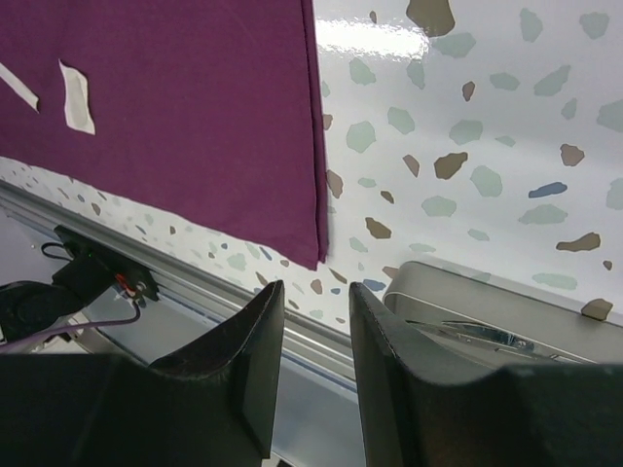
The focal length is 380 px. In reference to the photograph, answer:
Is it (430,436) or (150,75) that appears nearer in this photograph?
(430,436)

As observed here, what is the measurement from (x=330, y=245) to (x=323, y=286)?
53mm

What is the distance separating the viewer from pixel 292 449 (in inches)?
28.97

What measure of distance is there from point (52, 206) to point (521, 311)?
0.63 m

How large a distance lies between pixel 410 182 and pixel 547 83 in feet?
0.27

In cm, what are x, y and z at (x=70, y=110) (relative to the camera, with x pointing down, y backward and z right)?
(-11.1, -32.5, -21.3)

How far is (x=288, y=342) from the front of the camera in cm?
43.0

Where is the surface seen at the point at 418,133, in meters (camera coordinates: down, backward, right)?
(-0.053, -0.192, 0.050)

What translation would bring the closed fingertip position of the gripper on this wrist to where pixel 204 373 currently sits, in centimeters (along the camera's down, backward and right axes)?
(0.2, 9.4, -1.5)

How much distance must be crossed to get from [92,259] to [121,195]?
0.654 feet

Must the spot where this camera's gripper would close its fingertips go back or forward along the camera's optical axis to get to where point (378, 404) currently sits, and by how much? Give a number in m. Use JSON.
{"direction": "back", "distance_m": 0.070}

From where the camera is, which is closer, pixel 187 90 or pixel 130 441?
pixel 130 441

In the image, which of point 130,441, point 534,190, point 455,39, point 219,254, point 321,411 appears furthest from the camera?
point 321,411

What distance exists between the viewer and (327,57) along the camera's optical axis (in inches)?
7.47

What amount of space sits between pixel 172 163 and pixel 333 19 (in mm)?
191

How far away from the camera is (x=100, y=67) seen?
0.28 metres

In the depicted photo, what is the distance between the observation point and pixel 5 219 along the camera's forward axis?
695 mm

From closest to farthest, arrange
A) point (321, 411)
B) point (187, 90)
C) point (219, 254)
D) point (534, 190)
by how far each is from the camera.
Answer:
1. point (534, 190)
2. point (187, 90)
3. point (219, 254)
4. point (321, 411)

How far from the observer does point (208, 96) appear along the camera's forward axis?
0.24 m

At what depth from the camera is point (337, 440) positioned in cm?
56.7

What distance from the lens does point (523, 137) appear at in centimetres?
16.7

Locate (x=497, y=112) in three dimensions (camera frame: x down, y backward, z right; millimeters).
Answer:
(-56, -166, 78)

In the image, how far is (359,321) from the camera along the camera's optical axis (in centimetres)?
11.0

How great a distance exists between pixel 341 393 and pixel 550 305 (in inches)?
11.25

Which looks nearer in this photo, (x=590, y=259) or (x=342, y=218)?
(x=590, y=259)

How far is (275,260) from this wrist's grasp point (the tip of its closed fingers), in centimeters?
19.0

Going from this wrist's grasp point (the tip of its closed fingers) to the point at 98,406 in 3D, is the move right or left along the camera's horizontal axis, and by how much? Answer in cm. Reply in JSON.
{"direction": "left", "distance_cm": 1.7}
